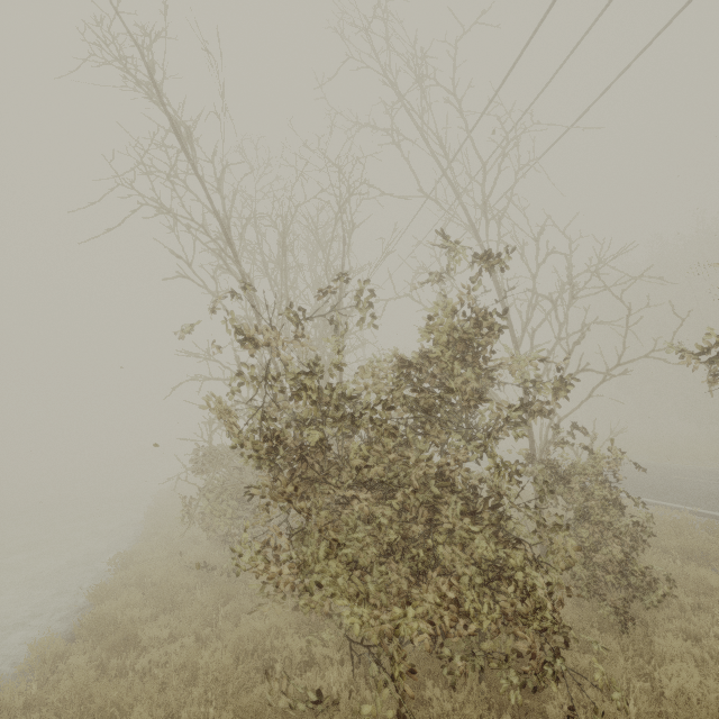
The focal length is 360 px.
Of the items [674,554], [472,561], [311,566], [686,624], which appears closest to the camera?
[311,566]

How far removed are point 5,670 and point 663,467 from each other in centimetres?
2368

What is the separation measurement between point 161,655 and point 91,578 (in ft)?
22.3

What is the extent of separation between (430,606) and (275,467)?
234 centimetres

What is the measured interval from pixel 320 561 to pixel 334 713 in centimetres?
265

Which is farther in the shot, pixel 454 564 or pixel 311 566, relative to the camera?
pixel 454 564

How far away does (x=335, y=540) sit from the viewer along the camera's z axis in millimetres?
3318

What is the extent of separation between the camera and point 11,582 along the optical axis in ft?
38.5

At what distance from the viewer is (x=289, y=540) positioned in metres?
3.96

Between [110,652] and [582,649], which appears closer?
[582,649]

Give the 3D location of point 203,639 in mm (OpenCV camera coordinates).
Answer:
(-2905, 5232, 6711)

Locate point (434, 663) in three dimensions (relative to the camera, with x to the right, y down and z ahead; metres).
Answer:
(1.03, 4.18, 4.95)

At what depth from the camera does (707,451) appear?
21359 millimetres

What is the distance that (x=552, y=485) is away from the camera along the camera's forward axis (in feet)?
21.4

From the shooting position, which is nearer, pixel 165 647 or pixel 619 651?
pixel 619 651

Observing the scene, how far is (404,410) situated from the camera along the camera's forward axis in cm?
428

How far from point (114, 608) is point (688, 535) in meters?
12.8

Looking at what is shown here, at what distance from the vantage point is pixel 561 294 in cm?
743

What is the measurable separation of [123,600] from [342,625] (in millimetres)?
4882

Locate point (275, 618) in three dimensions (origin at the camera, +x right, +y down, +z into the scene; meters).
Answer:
(-1.44, 4.46, 6.19)

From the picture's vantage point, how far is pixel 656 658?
498 cm

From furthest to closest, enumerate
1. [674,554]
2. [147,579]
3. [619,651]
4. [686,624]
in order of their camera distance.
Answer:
[147,579] → [674,554] → [686,624] → [619,651]

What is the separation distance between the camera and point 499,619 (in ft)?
12.9
